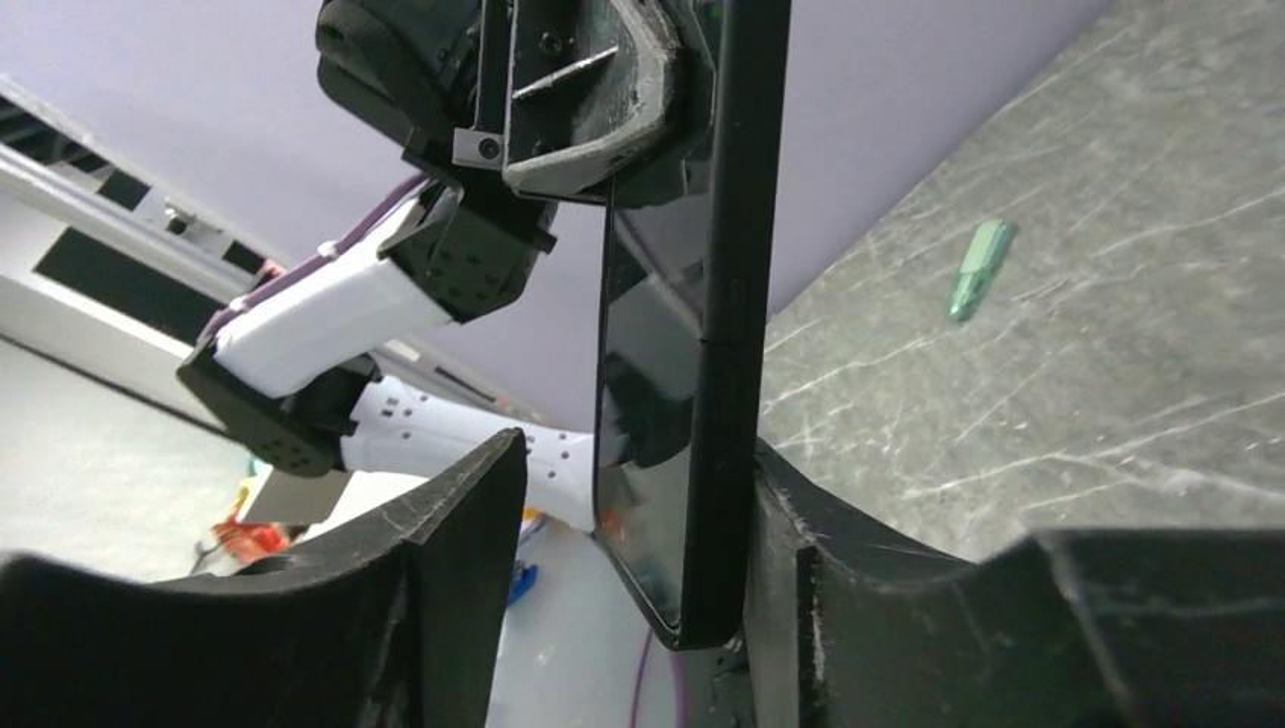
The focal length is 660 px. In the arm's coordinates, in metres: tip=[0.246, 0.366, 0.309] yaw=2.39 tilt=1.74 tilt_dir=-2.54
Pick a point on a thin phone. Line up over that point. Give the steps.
Thin phone: pixel (688, 243)
Going straight down, the gripper lands at: (629, 443)
Offset right in the image ≈ 0.046 m
Offset up in the image ≈ -0.004 m
Image right, in the arm's axes = (cos(yaw), sin(yaw)) = (cos(2.39), sin(2.39)) = (-0.731, 0.683)
Image up, in the arm's axes = (-sin(yaw), cos(yaw)) = (-0.683, -0.731)
Move = offset right × image right + offset up × image up = 0.046 × (-0.731, 0.683) + (-0.004) × (-0.683, -0.731) = (-0.031, 0.034) m
Goal = tip + move = (0.246, 0.366) + (-0.031, 0.034) = (0.215, 0.400) m
Distance to move = √((-0.031)² + 0.034²) = 0.046 m
Lined up to begin with (within 0.02 m)? 0.046 ≥ 0.02, so no
